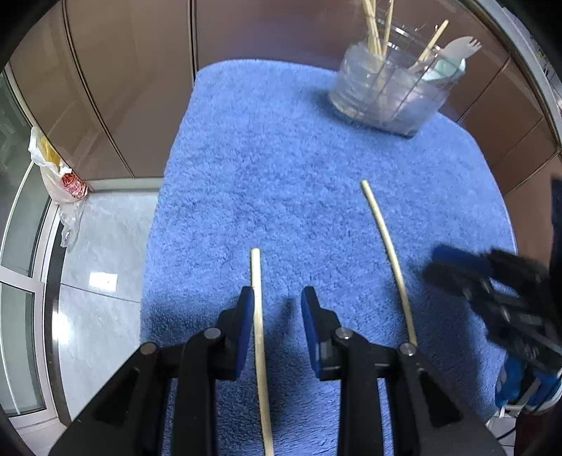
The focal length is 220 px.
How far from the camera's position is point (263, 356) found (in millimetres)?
126

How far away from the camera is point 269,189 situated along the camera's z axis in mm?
174

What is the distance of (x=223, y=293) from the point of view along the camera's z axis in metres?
0.140

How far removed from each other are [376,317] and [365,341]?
0.090m

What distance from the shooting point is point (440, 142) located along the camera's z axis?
25.9cm

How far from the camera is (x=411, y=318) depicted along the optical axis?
15.0 cm

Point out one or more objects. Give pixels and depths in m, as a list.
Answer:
- floor (102, 281): 0.523 m

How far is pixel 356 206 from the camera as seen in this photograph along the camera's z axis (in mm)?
181

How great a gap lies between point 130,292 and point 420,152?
77.5 cm

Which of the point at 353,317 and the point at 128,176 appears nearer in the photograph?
the point at 353,317

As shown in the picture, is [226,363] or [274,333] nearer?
[226,363]

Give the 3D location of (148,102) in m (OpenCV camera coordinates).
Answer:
(-0.264, -0.271, 0.315)

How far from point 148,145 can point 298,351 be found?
0.549 metres

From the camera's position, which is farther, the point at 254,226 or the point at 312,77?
the point at 312,77

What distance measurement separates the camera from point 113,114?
1.037 feet

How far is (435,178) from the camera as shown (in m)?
0.220

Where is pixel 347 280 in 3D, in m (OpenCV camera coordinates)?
(0.053, 0.034, 0.156)

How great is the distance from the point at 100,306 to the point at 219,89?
70.9cm
